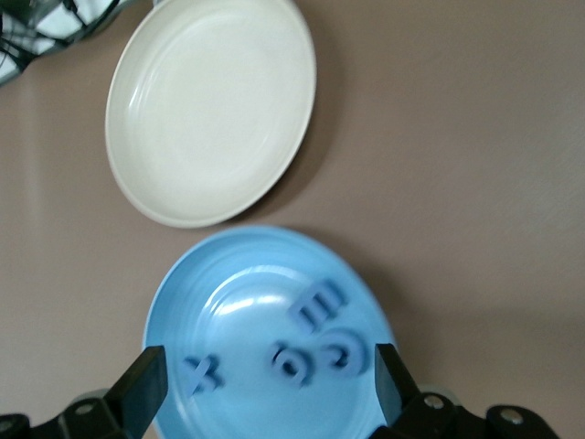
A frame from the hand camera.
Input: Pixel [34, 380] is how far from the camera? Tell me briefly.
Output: It's about 36.6cm away.
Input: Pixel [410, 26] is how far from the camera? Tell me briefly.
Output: It's about 23.5cm away.
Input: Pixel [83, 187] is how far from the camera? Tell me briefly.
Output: It's about 35.4cm away.
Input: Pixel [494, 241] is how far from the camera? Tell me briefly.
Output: It's about 20.9cm away.
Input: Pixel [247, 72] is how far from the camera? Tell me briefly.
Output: It's about 28.0cm away.
